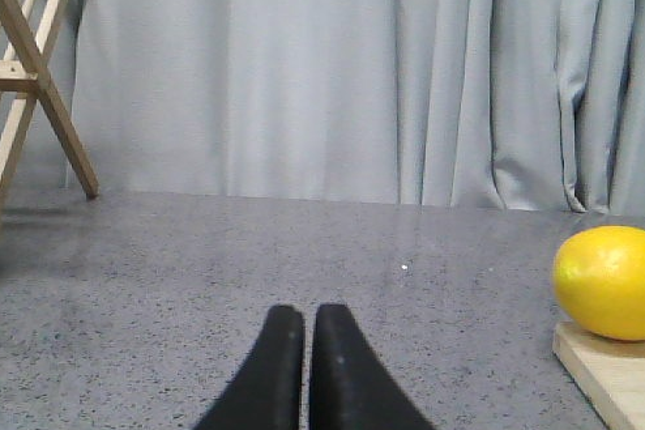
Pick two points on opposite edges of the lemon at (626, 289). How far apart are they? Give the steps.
Actual span ≈ 6.2 cm
Edges: (626, 226), (626, 339)
Span in the image = 339 − 226 = 113 px
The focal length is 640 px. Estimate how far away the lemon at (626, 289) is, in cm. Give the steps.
Distance = focal length × actual span / span in the image = 640 × 6.2 / 113 = 35.1 cm
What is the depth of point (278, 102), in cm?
73.4
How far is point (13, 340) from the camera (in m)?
0.390
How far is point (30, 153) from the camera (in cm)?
72.9
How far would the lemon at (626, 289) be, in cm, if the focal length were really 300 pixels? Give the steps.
Distance = focal length × actual span / span in the image = 300 × 6.2 / 113 = 16.5 cm
